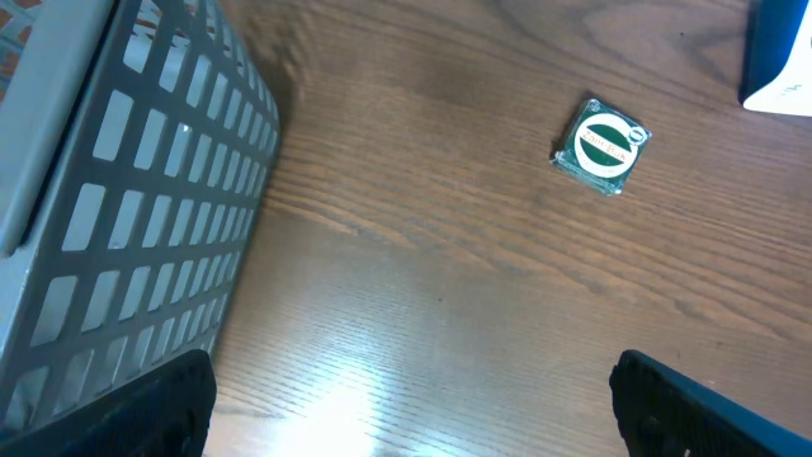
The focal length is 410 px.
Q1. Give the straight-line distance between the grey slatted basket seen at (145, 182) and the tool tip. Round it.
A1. 0.16 m

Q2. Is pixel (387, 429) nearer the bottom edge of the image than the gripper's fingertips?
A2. yes

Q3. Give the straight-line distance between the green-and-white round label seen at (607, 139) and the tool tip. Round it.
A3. 0.33 m

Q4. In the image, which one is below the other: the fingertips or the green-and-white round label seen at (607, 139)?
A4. the fingertips

